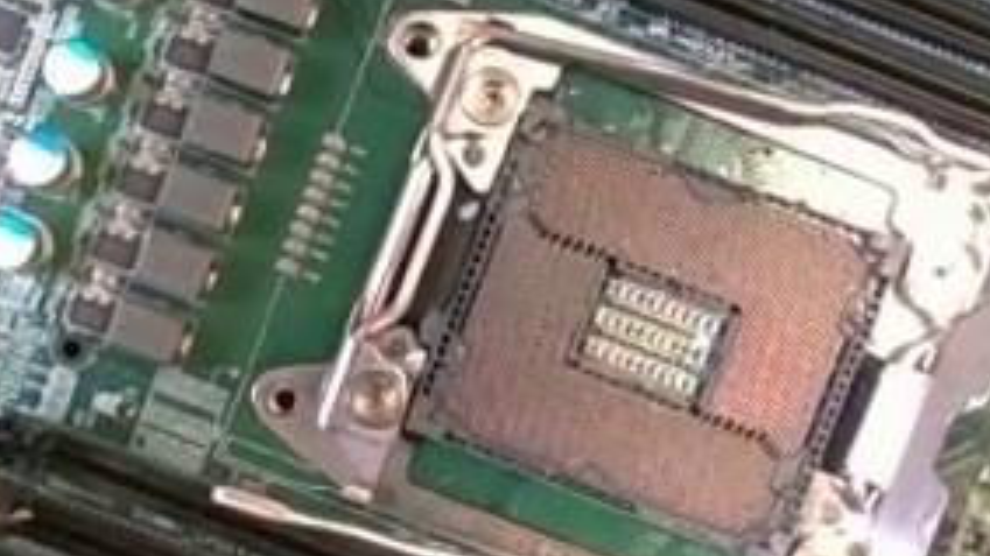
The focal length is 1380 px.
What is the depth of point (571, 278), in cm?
20.0
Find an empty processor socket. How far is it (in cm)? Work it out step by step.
Location: (652, 333)
Edge pixels: (464, 269), (844, 400)
Size in the image = √((844 − 464)² + (400 − 269)²) = 402 px
True size ≈ 5.8 cm
Distance from the camera = focal length × true size / size in the image = 1380 × 5.8 / 402 = 19.9 cm
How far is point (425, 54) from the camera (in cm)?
20.3
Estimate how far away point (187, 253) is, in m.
0.197
